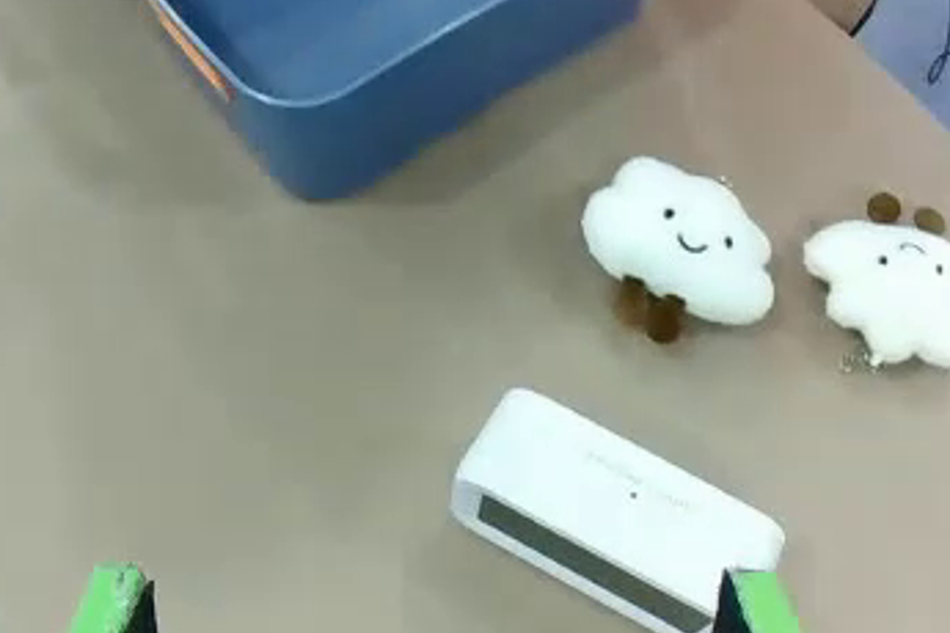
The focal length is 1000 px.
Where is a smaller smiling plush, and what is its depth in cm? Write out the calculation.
Position in the image: (667, 232)
Endpoints: (636, 160), (717, 322)
Size in the image = √((717 − 636)² + (322 − 160)²) = 181 px
Real size ≈ 9.0 cm
Depth = focal length × real size ÷ size in the image = 1000 × 9.0 ÷ 181 = 49.7 cm
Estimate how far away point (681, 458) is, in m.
0.467
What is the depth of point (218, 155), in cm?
54.7
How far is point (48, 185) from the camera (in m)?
0.543
